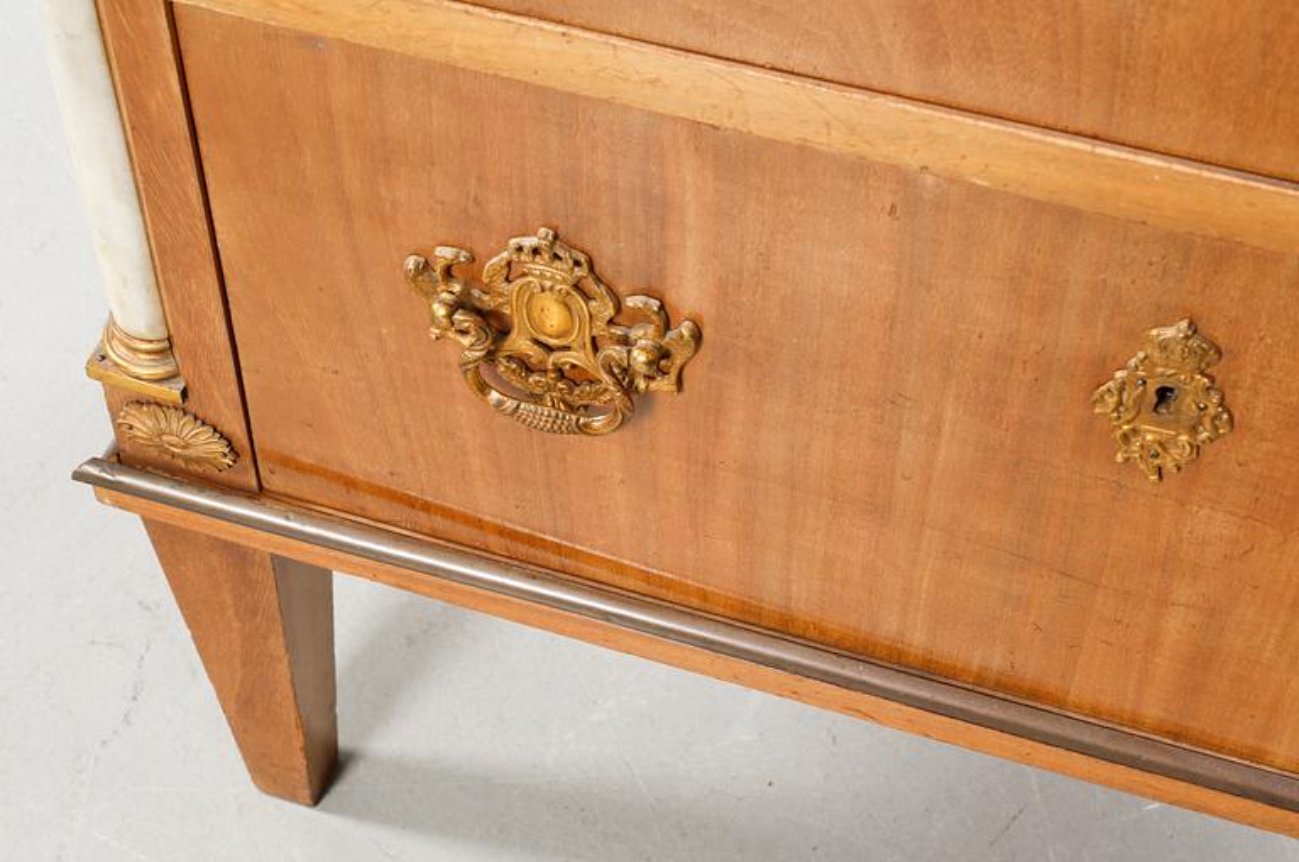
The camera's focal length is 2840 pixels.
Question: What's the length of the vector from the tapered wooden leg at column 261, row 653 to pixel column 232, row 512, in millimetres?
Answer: About 149mm.

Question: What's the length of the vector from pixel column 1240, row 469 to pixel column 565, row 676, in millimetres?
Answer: About 545mm.

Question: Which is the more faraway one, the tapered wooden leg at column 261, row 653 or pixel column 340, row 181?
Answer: The tapered wooden leg at column 261, row 653 is the more distant one.

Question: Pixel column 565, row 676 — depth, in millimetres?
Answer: Around 1410mm.

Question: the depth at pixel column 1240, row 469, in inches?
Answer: It's 36.7in away.

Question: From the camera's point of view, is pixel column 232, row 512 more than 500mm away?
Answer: Yes.

